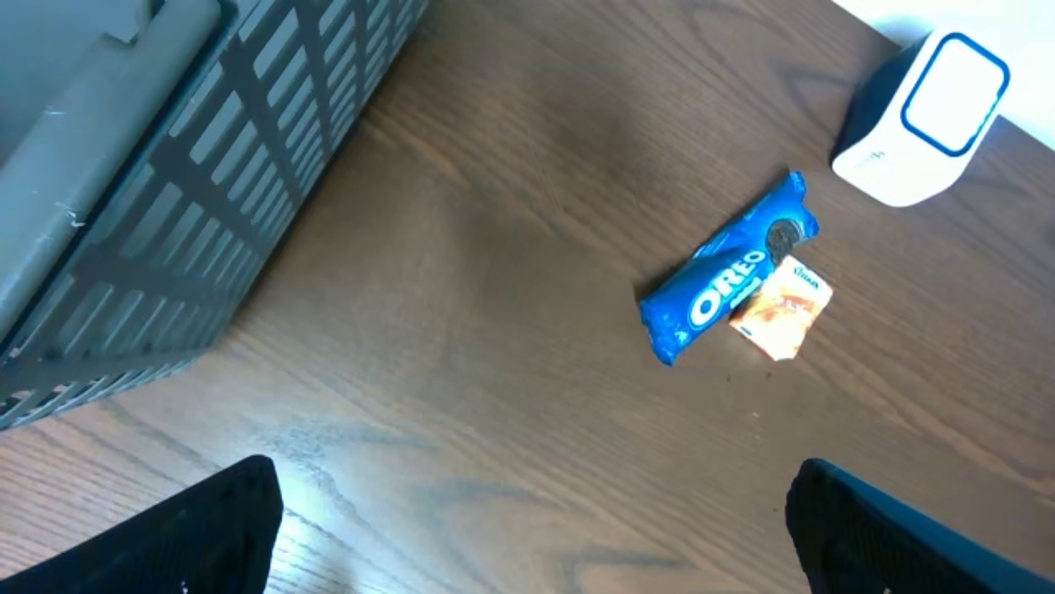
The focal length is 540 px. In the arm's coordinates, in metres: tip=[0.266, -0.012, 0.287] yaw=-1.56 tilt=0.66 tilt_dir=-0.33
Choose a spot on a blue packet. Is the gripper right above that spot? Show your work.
Blue packet: pixel (731, 264)
Spot straight below the gripper: (423, 408)
Gap right in the image ≈ 0.225 m
Gap up in the image ≈ 0.111 m
Image right, in the arm's axes = (cos(yaw), sin(yaw)) = (cos(-1.56), sin(-1.56)) = (0.011, -1.000)
Image up, in the arm's axes = (-sin(yaw), cos(yaw)) = (1.000, 0.011)
Move = gap right × image right + gap up × image up = 0.225 × (0.011, -1.000) + 0.111 × (1.000, 0.011) = (0.113, -0.224) m
Target = tip + move = (0.266, -0.012) + (0.113, -0.224) = (0.379, -0.236) m
Length of the move = √(0.113² + (-0.224)²) = 0.251 m
Lined up (within 0.02 m)? 0.251 ≥ 0.02, so no
